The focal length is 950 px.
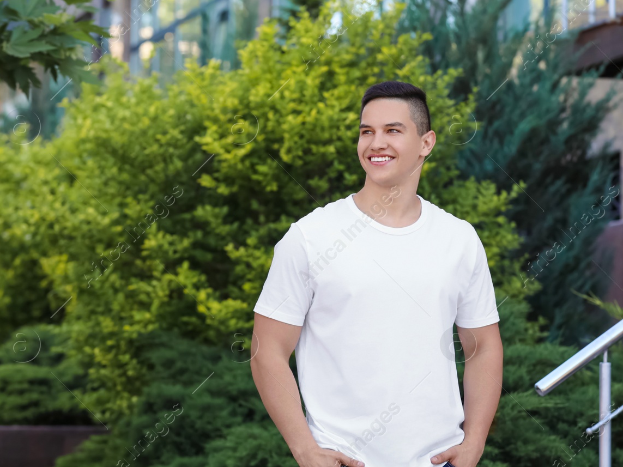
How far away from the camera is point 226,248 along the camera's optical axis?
7.02 meters

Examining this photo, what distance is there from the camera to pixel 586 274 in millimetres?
8824

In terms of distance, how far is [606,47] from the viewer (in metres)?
8.44

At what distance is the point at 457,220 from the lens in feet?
9.48

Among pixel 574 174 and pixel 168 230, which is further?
pixel 574 174

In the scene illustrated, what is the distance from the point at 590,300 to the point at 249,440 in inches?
98.4

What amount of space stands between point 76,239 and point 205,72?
1.89 meters

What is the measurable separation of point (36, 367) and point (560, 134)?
18.6 feet

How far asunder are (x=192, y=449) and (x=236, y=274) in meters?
1.64

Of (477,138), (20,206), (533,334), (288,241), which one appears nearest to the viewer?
(288,241)

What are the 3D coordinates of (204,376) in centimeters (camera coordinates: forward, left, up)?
(660, 74, -100)

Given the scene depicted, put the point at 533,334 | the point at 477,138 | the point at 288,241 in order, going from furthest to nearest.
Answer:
the point at 477,138 > the point at 533,334 > the point at 288,241

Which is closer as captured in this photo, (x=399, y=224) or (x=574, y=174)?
(x=399, y=224)

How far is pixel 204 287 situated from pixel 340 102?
1794 millimetres

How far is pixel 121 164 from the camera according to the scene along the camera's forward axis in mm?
7950

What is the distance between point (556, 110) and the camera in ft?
29.5

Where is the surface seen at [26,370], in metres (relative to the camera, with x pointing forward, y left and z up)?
(9.48, 2.82, -1.36)

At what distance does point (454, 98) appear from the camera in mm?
8979

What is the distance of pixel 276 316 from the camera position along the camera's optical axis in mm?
2664

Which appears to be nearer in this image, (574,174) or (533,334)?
(533,334)

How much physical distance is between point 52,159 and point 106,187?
3222 mm

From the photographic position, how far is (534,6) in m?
10.6

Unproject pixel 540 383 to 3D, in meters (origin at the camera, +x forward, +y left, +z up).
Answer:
(3.41, -0.83, -0.54)
